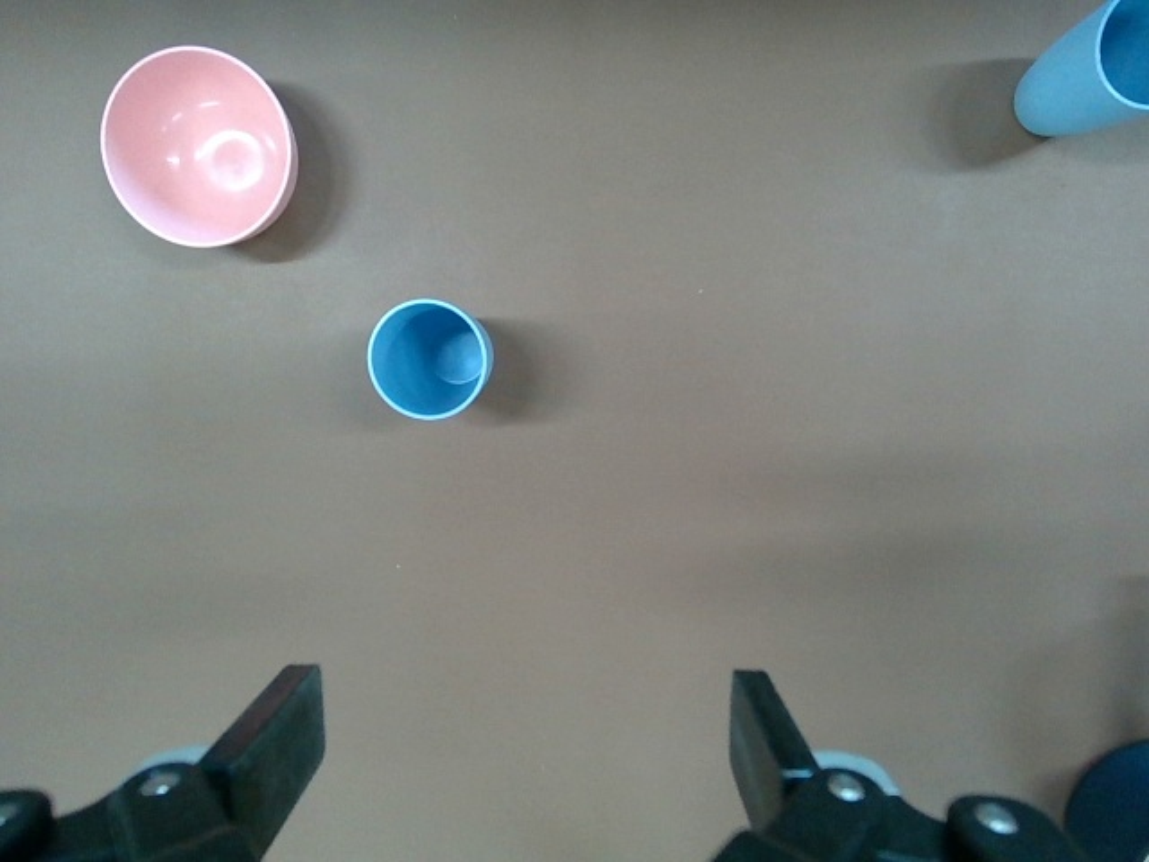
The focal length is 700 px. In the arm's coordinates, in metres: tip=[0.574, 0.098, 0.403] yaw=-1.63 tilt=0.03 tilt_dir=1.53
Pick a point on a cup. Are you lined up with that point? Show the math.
Cup: pixel (428, 351)
Going straight down, the gripper lands at: (576, 448)
Error right in the picture ≈ -0.116 m
Error up in the picture ≈ 0.081 m
Picture right, in the arm's axes = (cos(yaw), sin(yaw)) = (cos(-1.63), sin(-1.63)) = (-0.059, -0.998)
Picture up, in the arm's axes = (-sin(yaw), cos(yaw)) = (0.998, -0.059)
Move = error right × picture right + error up × picture up = -0.116 × (-0.059, -0.998) + 0.081 × (0.998, -0.059) = (0.088, 0.111) m
Goal = tip + move = (0.574, 0.098) + (0.088, 0.111) = (0.662, 0.209) m
Distance to move = √(0.088² + 0.111²) = 0.142 m
Lined up (within 0.02 m)? 0.142 ≥ 0.02, so no
